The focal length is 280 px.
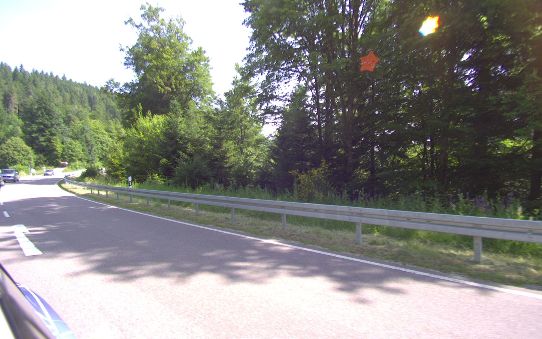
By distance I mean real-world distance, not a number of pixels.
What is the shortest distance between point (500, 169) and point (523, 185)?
4.36 feet

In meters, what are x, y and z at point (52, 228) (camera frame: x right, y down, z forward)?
(-6.11, 1.66, 8.04)

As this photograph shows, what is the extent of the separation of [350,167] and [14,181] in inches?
1938

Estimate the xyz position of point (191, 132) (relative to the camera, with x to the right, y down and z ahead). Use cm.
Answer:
(-666, -311, 2488)

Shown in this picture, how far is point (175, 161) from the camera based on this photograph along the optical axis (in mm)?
24542

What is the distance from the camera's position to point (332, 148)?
16398 millimetres

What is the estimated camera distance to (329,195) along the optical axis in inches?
373

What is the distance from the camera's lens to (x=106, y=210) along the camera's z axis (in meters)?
12.2

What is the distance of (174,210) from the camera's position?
11059mm

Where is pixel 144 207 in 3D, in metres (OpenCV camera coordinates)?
(-5.54, 1.71, 12.76)

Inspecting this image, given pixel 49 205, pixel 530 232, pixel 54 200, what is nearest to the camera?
pixel 530 232

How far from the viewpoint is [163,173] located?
24.8m

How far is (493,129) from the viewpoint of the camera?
11.3 m

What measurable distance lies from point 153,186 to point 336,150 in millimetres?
12474

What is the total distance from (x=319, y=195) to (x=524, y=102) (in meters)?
7.62

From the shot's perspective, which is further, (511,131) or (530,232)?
(511,131)

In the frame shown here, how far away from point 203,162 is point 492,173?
16.2 metres

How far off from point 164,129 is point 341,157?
16492 millimetres

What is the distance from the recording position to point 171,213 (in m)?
10.7

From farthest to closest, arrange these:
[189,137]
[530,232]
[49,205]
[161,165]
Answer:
1. [161,165]
2. [189,137]
3. [49,205]
4. [530,232]

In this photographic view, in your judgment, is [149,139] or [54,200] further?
[149,139]

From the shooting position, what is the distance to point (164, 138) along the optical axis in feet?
92.7
